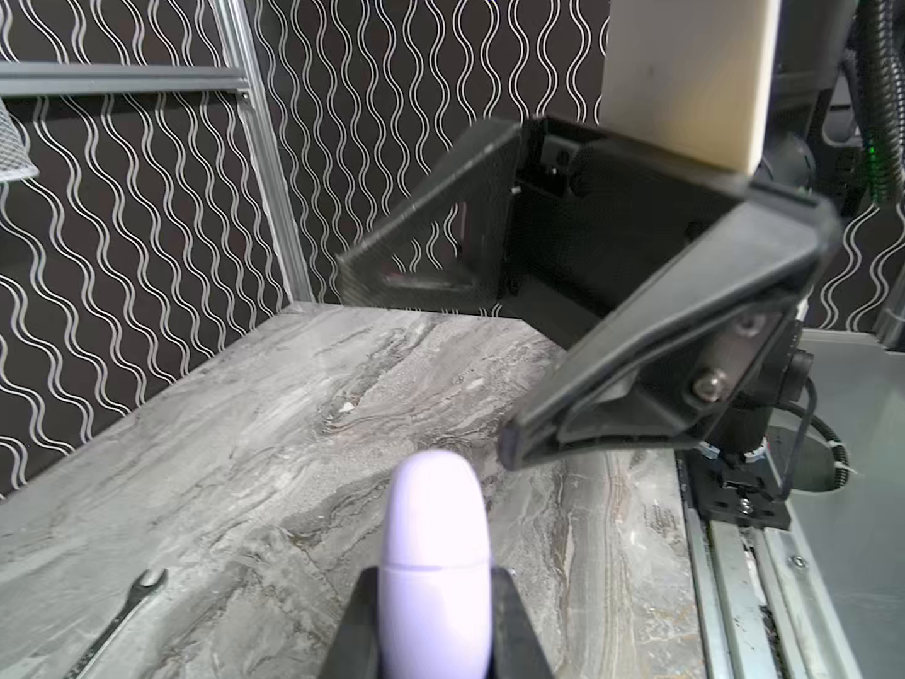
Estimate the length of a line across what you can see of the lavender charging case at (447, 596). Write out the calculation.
True size ~ 1.9 cm
Edges: (378, 596), (490, 596)
Size in the image = 490 - 378 = 112 px
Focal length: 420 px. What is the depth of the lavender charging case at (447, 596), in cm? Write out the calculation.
Distance = focal length * true size / size in the image = 420 * 1.9 / 112 = 7.1 cm
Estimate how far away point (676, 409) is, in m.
0.12
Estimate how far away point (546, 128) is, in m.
0.15
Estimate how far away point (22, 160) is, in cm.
40.2
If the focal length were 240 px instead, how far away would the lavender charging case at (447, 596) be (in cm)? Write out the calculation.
Distance = focal length * true size / size in the image = 240 * 1.9 / 112 = 4.1 cm
